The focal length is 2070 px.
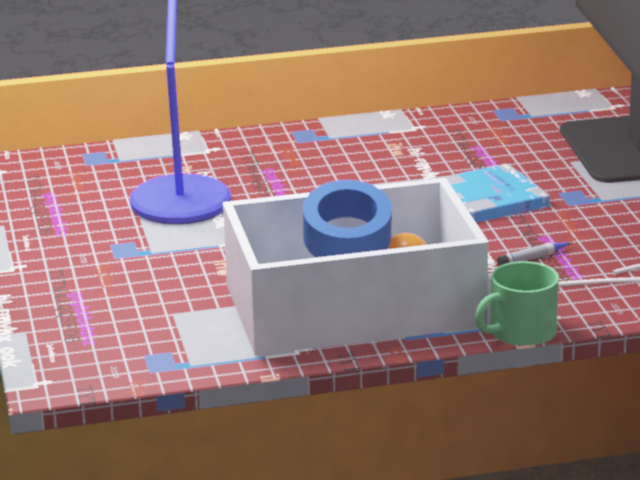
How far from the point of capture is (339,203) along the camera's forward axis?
2663 mm

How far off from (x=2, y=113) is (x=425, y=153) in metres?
0.64

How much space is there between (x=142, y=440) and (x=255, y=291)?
3.173 feet

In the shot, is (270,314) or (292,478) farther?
(292,478)

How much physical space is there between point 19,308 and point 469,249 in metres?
0.60

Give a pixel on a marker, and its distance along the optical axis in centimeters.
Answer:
(531, 253), 278.2 centimeters

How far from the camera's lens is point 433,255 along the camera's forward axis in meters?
2.56

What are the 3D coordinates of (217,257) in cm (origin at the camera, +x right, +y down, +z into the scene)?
(-14.0, 2.4, 281.8)

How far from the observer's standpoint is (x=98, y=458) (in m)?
3.43

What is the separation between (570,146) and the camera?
123.03 inches

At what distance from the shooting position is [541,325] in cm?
257.0

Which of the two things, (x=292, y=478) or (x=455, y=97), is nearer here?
(x=455, y=97)

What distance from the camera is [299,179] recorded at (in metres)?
3.04

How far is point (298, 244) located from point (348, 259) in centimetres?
20.2

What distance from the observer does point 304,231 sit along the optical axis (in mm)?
2627

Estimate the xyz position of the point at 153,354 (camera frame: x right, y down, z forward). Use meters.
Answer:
(-0.207, 0.143, 2.577)

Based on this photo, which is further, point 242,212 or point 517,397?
point 517,397

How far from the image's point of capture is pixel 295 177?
305.2 cm
